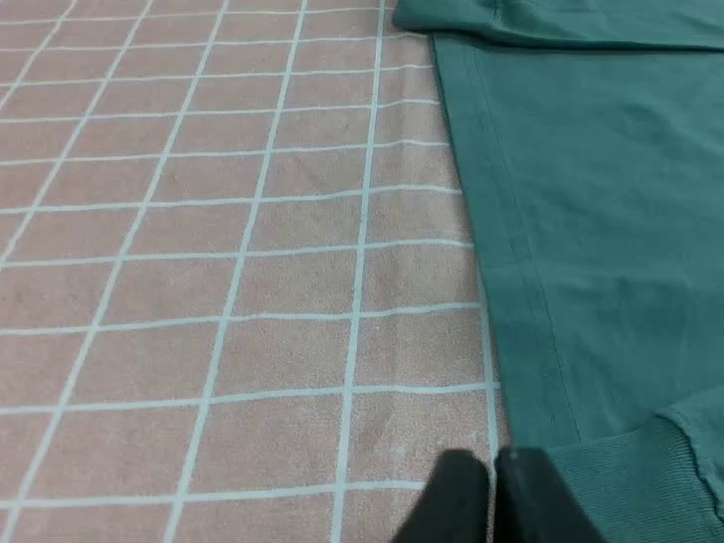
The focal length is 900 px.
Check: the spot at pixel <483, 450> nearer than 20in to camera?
Yes.
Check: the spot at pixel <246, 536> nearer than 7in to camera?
No.
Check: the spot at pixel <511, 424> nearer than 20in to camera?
Yes.
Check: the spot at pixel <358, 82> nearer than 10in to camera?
No.
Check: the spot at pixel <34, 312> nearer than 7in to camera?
No.
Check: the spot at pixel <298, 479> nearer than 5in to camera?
No.
